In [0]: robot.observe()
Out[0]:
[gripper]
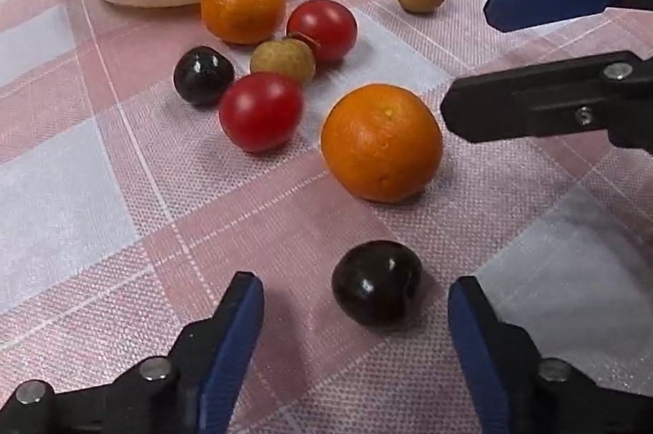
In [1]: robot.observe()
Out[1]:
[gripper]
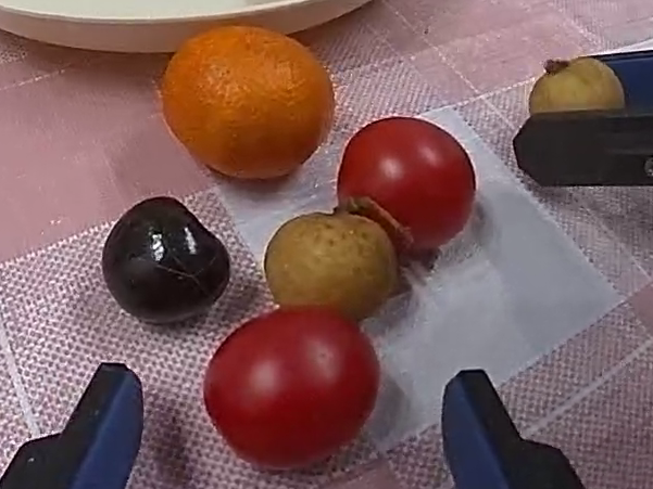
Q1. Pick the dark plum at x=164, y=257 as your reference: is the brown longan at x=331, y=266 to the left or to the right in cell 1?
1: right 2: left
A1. 1

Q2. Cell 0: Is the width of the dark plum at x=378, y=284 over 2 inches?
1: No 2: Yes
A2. 1

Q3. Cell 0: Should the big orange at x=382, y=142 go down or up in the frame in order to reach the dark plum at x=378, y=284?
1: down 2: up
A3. 1

